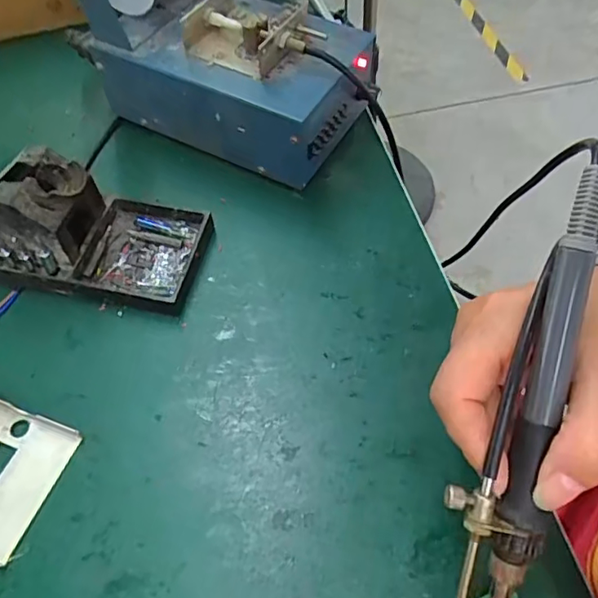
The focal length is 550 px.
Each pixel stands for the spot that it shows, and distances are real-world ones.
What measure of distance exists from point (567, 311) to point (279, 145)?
236 millimetres

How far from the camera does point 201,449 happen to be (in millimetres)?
307

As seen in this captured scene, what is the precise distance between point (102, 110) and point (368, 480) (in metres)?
0.36

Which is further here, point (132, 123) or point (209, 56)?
point (132, 123)

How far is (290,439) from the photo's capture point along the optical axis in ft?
1.01

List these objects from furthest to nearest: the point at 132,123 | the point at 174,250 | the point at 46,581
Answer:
the point at 132,123
the point at 174,250
the point at 46,581

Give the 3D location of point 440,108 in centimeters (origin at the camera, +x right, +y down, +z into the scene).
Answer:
(47.7, -64.3, 180.9)

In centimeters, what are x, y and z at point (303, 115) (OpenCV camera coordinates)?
(0.3, -12.0, 35.2)

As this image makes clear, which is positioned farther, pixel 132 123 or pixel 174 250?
pixel 132 123

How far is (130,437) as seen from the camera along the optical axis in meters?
0.31

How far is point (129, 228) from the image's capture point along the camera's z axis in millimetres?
383

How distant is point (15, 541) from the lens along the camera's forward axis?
0.924ft

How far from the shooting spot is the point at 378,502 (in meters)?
0.29

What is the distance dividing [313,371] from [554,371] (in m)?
0.15

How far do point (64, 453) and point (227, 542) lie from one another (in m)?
0.10

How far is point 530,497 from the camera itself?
206 millimetres

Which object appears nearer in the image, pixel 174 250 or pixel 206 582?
pixel 206 582

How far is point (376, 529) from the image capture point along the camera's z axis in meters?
0.28

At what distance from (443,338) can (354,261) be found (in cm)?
8.0

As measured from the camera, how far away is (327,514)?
288 millimetres

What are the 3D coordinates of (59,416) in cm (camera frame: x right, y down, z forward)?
(-13.6, 6.6, 31.9)

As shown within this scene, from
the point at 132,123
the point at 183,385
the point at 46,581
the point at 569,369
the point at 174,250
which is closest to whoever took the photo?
the point at 569,369

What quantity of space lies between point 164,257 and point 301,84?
151 mm
